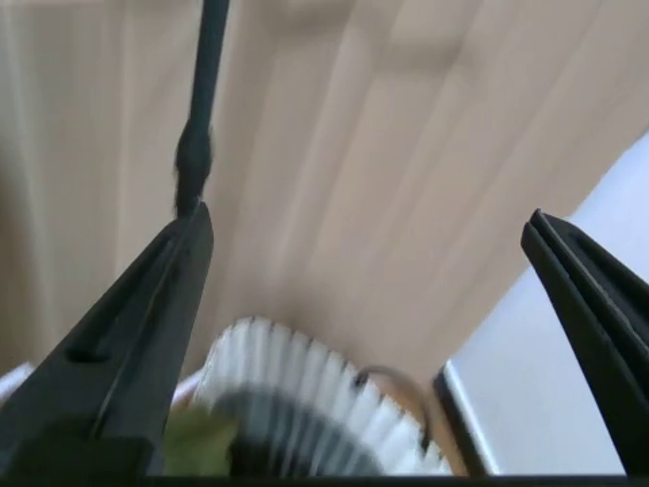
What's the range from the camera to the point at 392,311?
~110.6 centimetres
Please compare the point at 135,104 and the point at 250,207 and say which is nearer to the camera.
the point at 135,104
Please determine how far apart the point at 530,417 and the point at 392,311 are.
~40.0 centimetres
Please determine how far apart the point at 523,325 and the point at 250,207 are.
~68.9 centimetres
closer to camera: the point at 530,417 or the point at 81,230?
the point at 81,230
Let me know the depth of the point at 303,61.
~65.1 centimetres
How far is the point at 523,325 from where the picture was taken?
~101.3 centimetres
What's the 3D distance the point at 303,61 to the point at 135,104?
~24.8 centimetres
